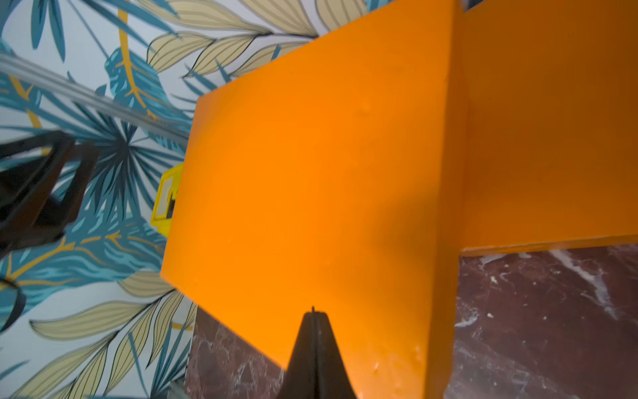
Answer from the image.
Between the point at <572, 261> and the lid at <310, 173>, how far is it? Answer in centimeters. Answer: 30.3
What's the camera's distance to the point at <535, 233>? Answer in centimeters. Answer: 18.3
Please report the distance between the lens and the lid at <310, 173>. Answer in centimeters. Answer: 18.4
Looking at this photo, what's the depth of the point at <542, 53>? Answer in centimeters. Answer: 20.6
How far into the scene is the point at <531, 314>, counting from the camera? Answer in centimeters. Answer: 25.4
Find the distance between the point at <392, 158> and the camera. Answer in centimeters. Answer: 14.5
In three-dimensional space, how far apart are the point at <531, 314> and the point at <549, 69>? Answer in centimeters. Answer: 24.0
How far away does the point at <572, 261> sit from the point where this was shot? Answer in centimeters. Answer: 24.4
